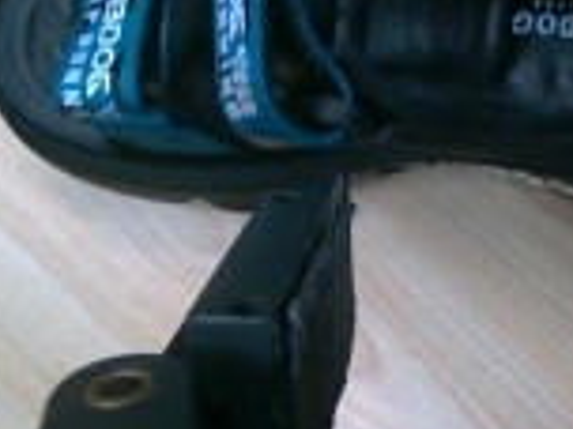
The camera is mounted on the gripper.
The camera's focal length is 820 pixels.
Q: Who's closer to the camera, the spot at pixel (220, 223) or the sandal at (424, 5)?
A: Closer: the sandal at (424, 5)
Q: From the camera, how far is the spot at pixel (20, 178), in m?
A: It's roughly 0.24 m from the lens.
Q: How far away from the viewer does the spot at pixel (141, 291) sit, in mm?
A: It's about 220 mm away.
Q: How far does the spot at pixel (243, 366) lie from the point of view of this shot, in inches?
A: Close to 3 in.
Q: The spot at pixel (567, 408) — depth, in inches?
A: About 7 in.
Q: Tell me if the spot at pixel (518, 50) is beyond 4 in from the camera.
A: yes
